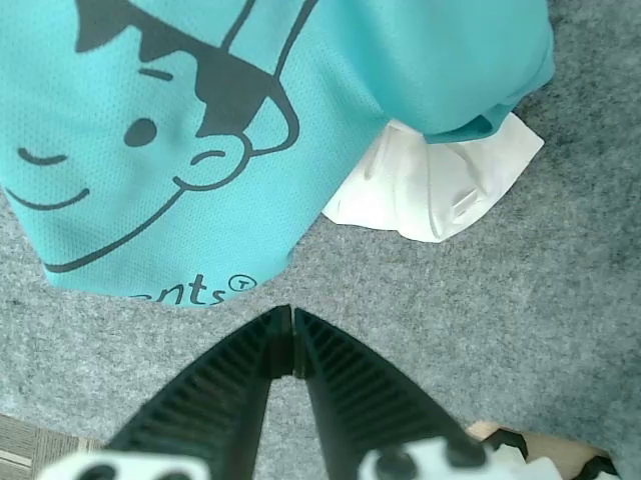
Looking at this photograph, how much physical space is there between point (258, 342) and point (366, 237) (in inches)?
5.02

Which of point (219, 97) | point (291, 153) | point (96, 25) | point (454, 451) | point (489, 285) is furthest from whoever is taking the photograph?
point (489, 285)

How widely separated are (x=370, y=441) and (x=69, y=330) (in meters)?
0.238

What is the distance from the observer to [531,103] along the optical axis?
0.209m

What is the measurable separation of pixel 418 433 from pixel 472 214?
0.143 metres

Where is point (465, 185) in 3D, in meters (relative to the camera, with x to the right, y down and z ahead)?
(0.066, -0.025, 0.204)

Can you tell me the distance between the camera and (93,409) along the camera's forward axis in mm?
274

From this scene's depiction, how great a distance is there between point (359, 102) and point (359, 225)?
0.278 feet

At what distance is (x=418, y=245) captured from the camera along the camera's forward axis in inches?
9.07

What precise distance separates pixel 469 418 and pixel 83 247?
211 mm

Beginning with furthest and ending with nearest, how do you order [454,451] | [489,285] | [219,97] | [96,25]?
[489,285]
[219,97]
[96,25]
[454,451]

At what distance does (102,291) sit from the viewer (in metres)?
0.159

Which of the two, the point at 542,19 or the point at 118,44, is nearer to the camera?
the point at 118,44

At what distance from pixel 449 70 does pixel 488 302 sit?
148 mm

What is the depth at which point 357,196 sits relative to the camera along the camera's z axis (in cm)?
20.2

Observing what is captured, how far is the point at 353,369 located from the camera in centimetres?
10.4

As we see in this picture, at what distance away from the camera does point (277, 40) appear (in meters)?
0.122

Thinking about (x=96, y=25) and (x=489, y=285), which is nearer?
(x=96, y=25)

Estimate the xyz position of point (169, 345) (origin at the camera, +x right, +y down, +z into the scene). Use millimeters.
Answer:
(-86, 60, 260)

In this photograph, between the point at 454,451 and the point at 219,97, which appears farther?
the point at 219,97

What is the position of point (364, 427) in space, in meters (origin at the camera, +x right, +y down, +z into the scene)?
(0.009, 0.035, 0.086)

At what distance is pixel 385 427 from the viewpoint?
0.281 ft

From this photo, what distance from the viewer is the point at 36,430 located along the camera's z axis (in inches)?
47.89
